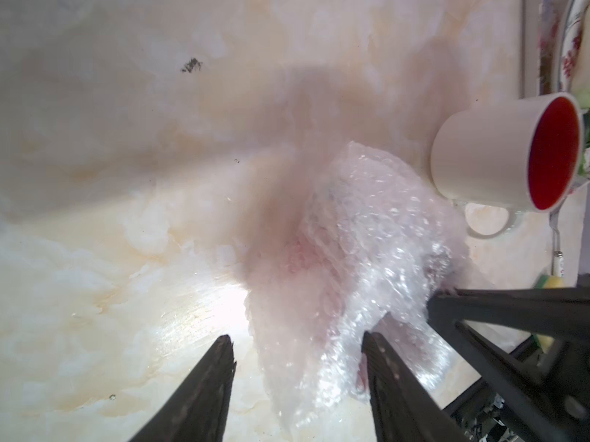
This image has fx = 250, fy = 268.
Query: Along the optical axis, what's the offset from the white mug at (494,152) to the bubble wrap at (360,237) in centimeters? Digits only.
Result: -6.4
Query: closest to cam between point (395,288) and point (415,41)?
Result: point (395,288)
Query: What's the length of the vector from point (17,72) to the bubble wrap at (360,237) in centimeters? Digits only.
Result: 18.5
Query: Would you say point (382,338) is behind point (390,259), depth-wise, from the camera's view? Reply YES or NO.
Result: NO
